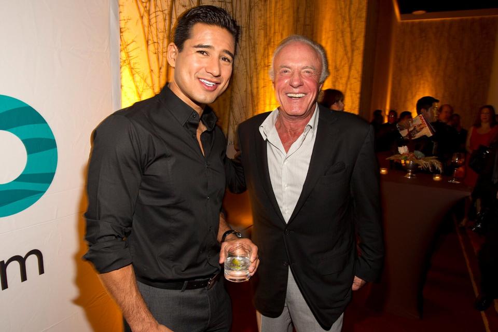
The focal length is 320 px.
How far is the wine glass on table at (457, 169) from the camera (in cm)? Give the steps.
Endpoints: (459, 152), (455, 183)
Real span ≈ 29.1 cm
Span in pixels = √((459 - 455)² + (183 - 152)²) = 31 px
Distance = focal length × real span / span in pixels = 320 × 29.1 / 31 = 300.4 cm
